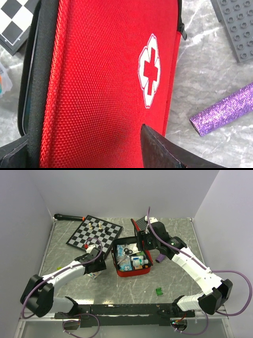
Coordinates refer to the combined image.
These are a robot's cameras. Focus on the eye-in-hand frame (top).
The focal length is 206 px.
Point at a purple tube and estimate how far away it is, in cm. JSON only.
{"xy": [232, 105], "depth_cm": 32.6}
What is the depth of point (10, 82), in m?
0.426
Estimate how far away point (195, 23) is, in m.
0.367
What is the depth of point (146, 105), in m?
0.212
